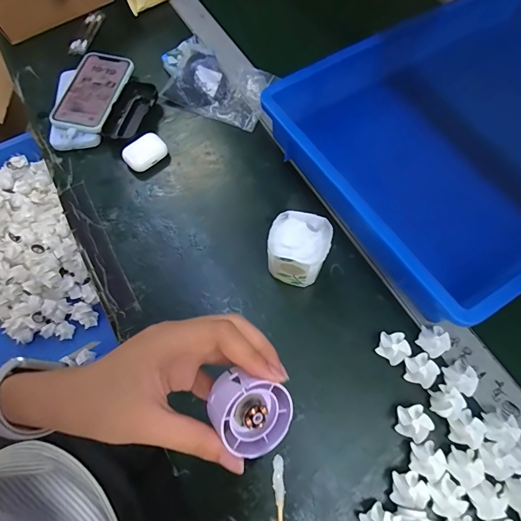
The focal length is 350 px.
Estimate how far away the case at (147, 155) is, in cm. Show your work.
Edges: (126, 164), (162, 140)
Real size across the line of sight: about 6.1 cm
Size in the image = sqrt((162 - 126)^2 + (164 - 140)^2) = 43 px
Distance from the camera = focal length * real size / size in the image = 350 * 6.1 / 43 = 49.7 cm
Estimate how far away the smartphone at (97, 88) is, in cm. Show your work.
Edges: (108, 54), (68, 128)
Real size across the line of sight: about 12.9 cm
Size in the image = sqrt((108 - 68)^2 + (128 - 54)^2) = 84 px
Distance from the camera = focal length * real size / size in the image = 350 * 12.9 / 84 = 53.8 cm
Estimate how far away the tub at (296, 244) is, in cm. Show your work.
Edges: (300, 211), (300, 287)
Real size across the line of sight: about 8.9 cm
Size in the image = 287 - 211 = 76 px
Distance from the camera = focal length * real size / size in the image = 350 * 8.9 / 76 = 41.0 cm
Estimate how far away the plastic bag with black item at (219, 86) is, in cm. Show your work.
Edges: (162, 91), (273, 130)
Real size across the line of sight: about 18.4 cm
Size in the image = sqrt((273 - 162)^2 + (130 - 91)^2) = 118 px
Distance from the camera = focal length * real size / size in the image = 350 * 18.4 / 118 = 54.6 cm
